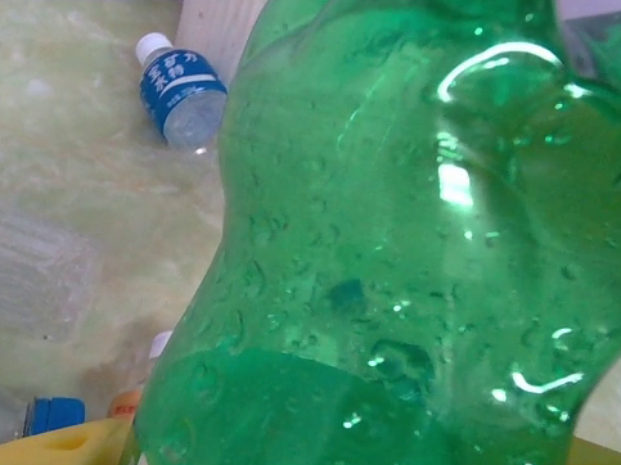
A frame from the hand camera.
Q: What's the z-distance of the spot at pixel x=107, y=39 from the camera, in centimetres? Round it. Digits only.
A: 46
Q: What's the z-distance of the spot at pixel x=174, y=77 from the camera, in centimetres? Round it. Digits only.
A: 37
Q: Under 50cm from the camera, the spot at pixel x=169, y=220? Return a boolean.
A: true
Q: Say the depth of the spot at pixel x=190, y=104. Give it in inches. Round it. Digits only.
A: 15
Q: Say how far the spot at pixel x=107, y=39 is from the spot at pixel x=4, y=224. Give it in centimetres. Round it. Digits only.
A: 28
